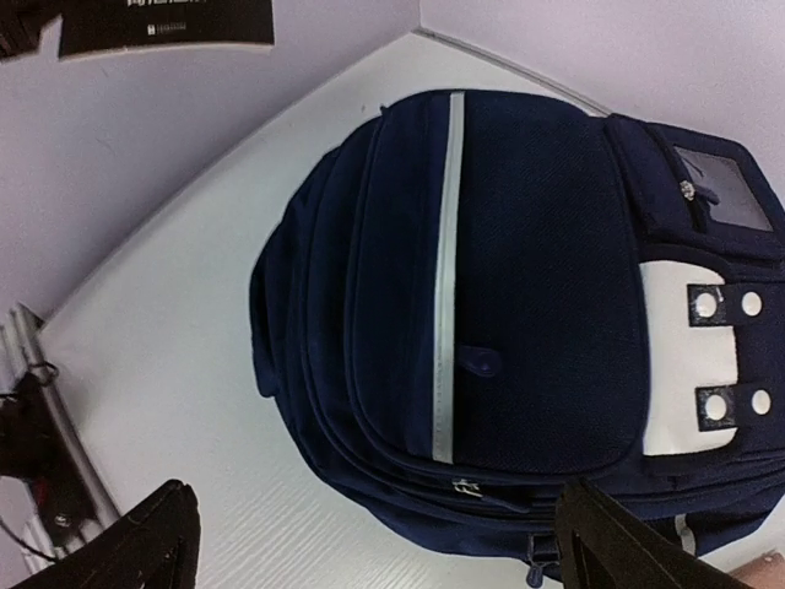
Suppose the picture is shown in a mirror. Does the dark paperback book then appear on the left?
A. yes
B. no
B
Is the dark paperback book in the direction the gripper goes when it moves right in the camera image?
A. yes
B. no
B
